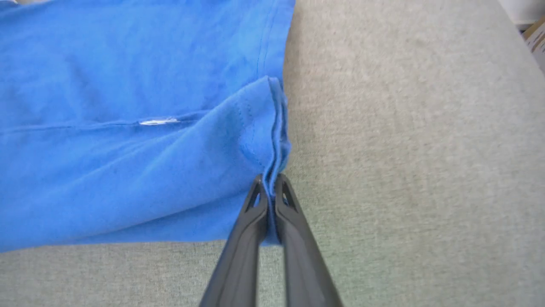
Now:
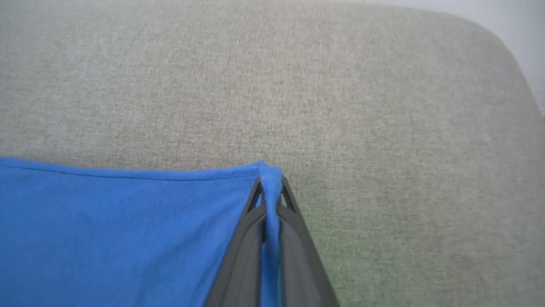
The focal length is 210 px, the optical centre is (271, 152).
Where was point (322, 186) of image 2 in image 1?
[304, 12]
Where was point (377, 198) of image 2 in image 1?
[345, 14]
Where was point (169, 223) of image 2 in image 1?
[197, 37]
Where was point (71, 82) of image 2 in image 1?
out of view
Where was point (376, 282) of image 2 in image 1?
[352, 58]
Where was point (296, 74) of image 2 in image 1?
out of view
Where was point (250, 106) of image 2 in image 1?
out of view
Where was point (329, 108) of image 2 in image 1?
out of view
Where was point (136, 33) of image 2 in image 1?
out of view
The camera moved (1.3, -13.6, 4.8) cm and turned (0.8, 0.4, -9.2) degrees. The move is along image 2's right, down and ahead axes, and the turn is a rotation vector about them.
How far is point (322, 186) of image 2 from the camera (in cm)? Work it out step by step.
Same point in image 1: (304, 12)
Lens distortion: small
Corrected for the turn = (304, 12) rotated by (-0.8, -0.4, 9.2) degrees = (324, 23)
Parallax in y = 23 - 186 = -163 px
Pixels from centre = 23 - 152 = -129 px
Depth = (focal length * move down - pixels from centre * move ahead) / parallax = (210 * (-13.6) - (-129) * 4.8) / (-163) = (-2856 - (-619.2)) / (-163) = -2236.8 / (-163) = 13.7 cm
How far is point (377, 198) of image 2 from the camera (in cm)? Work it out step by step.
Same point in image 1: (345, 14)
Lens distortion: small
Corrected for the turn = (345, 14) rotated by (-0.8, -0.4, 9.2) degrees = (363, 32)
Parallax in y = 32 - 198 = -166 px
Pixels from centre = 32 - 152 = -120 px
Depth = (focal length * move down - pixels from centre * move ahead) / parallax = (210 * (-13.6) - (-120) * 4.8) / (-166) = (-2856 - (-576)) / (-166) = -2280 / (-166) = 13.7 cm
